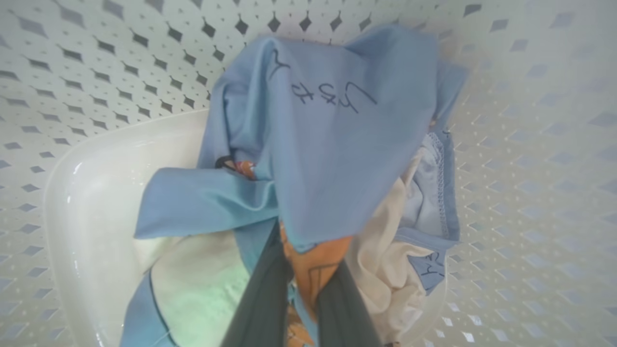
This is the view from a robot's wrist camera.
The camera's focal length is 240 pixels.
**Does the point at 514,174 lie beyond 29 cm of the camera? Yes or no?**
No

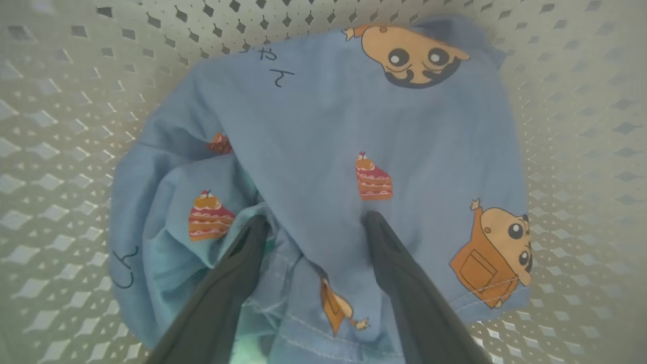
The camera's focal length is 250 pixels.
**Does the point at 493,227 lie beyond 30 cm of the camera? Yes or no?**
No

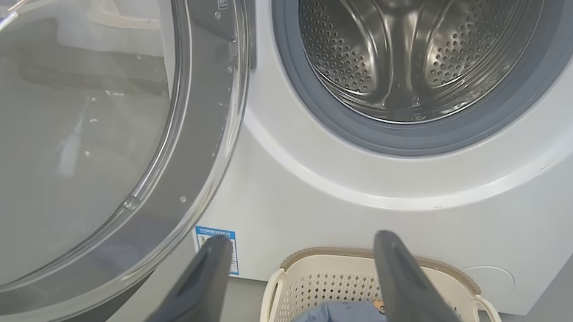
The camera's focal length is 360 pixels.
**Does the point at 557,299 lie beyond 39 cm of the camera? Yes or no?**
Yes

